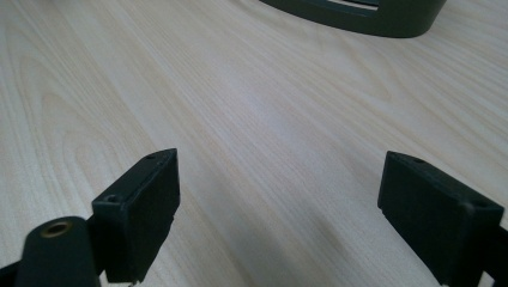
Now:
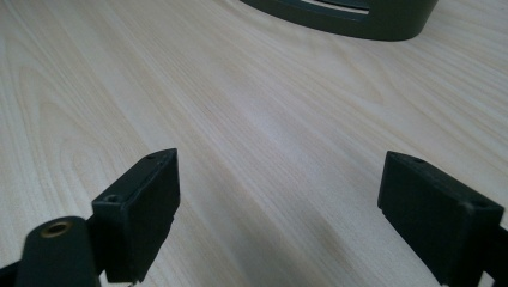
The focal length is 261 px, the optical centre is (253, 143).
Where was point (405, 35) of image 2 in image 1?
[413, 32]
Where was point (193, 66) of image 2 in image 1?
[199, 59]
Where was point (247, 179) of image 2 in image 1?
[254, 175]
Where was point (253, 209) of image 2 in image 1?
[260, 205]
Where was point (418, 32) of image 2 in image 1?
[426, 30]
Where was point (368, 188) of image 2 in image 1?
[375, 186]
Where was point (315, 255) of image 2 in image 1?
[323, 252]
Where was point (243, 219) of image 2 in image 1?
[250, 215]
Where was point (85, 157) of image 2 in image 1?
[89, 150]
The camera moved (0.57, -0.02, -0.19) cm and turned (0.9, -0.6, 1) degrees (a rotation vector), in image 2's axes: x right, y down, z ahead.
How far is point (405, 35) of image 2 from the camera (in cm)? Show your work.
In image 1: (413, 32)
Lens distortion: small
Corrected for the turn = (413, 32) rotated by (-0.9, 0.6, -1) degrees = (414, 33)
Parallax in x = 414 - 405 = 9 px, too small to triangulate
Depth by eye ~ 19.2 cm
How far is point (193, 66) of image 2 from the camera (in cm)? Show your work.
In image 1: (199, 59)
Lens distortion: small
Corrected for the turn = (199, 59) rotated by (-0.9, 0.6, -1) degrees = (201, 65)
Parallax in x = 201 - 193 = 8 px, too small to triangulate
Depth by eye ~ 18.7 cm
